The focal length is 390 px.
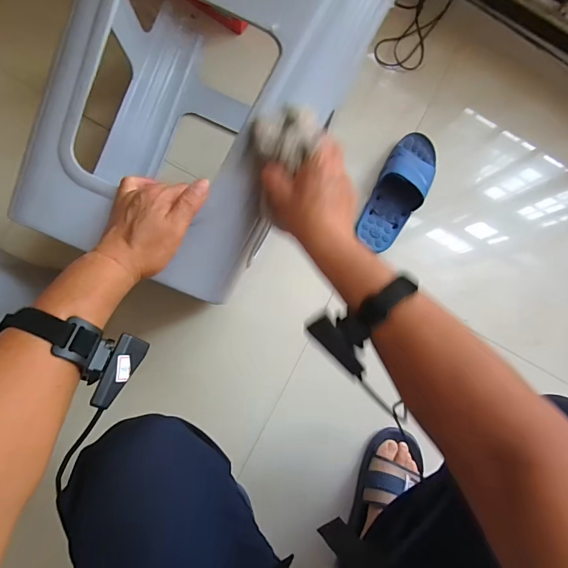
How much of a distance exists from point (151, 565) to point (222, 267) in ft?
1.053

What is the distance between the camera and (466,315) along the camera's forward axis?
1496 millimetres

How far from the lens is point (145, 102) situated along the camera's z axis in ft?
2.440

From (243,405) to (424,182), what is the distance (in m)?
0.565

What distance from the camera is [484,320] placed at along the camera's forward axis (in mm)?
1452

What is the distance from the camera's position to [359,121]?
4.572ft

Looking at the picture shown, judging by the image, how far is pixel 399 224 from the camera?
0.792 m

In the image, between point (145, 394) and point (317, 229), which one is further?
point (145, 394)

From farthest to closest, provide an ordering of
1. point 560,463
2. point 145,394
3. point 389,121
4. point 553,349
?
point 389,121
point 553,349
point 145,394
point 560,463

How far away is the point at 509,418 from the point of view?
0.278 metres

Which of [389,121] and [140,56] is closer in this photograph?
[140,56]

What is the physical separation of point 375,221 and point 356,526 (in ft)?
1.896

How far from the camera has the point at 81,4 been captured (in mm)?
447

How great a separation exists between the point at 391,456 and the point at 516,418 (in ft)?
1.688

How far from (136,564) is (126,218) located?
1.129 feet

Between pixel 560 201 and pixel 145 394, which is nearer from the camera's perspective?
pixel 145 394

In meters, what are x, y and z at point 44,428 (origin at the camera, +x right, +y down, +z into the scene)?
(-0.181, 0.109, 0.292)

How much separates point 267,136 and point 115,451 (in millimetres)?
376

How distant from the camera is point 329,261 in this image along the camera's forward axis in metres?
0.385

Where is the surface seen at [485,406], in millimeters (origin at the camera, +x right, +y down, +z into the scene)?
(151, 92, 290)

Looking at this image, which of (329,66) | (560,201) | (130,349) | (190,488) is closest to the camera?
(130,349)

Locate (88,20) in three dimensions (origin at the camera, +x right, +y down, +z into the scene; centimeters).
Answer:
(-22.7, -30.5, 44.8)

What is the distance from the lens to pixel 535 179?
2.185m
